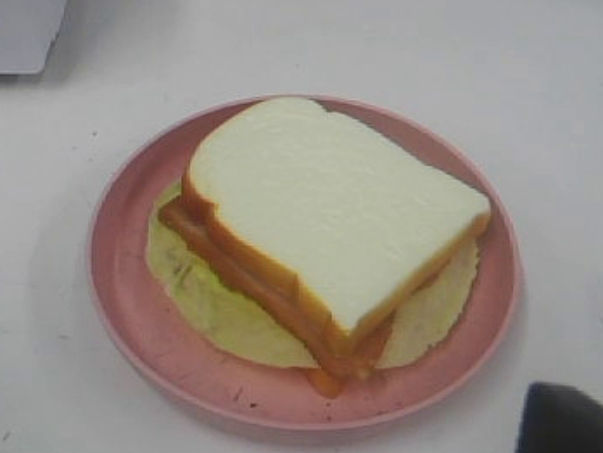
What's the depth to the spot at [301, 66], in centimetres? 56.1
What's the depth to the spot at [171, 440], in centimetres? 38.5
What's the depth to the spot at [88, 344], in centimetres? 41.5
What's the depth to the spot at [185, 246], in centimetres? 42.1
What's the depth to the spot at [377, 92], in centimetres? 54.6
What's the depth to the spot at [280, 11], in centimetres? 59.9
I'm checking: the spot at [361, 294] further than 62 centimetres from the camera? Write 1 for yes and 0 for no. 0
